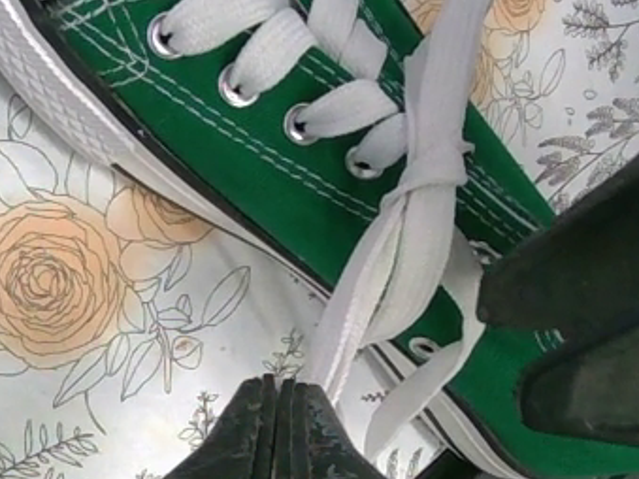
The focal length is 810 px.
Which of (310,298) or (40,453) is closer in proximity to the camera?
(40,453)

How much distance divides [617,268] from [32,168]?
0.137m

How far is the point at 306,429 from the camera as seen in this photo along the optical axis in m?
0.113

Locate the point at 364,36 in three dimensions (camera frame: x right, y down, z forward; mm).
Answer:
(10, -45, 187)

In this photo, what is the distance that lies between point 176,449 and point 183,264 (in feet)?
0.162

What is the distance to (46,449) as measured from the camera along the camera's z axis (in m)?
0.194

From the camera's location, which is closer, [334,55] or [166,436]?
[334,55]

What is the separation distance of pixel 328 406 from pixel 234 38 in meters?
0.089

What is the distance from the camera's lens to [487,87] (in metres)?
0.279

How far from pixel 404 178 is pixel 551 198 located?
0.436 feet

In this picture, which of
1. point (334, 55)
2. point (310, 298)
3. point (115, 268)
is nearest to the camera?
point (334, 55)

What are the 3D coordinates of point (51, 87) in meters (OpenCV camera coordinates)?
(-0.059, -0.033, 0.179)

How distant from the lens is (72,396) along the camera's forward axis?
0.651ft

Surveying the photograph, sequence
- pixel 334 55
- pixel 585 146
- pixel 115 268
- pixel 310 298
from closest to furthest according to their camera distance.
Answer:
1. pixel 334 55
2. pixel 115 268
3. pixel 310 298
4. pixel 585 146

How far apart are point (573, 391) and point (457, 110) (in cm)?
7.2

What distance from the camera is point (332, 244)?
7.75 inches

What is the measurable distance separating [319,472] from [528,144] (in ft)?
0.705

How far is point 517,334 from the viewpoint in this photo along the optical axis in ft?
0.688

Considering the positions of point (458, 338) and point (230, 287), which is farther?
point (230, 287)

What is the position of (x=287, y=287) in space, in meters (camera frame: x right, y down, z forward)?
(-0.009, 0.014, 0.233)

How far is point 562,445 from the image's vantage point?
8.83 inches

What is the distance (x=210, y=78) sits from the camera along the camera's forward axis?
0.580 feet

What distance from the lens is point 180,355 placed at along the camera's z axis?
0.704ft
